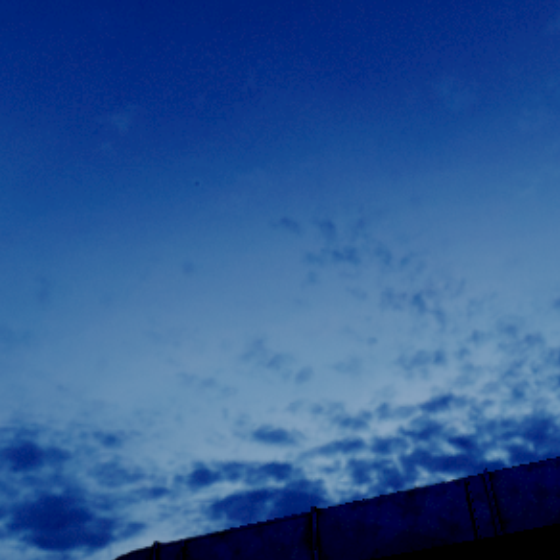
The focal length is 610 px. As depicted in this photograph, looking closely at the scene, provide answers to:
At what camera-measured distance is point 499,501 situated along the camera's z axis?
10.6 feet

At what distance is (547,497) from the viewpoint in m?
3.14

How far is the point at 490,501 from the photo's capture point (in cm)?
324

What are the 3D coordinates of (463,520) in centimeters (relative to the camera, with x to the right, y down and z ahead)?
(101, 131, 327)

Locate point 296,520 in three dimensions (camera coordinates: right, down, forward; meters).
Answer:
(0.14, 1.40, 3.67)

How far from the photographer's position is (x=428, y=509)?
3.38 meters

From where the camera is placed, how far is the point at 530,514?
314cm

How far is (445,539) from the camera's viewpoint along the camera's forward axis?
3.26 meters

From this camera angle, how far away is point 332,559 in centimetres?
347

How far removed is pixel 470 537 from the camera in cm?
321

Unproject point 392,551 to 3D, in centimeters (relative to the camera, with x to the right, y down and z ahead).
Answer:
(64, 147, 335)

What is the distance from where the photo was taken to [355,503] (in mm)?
3572
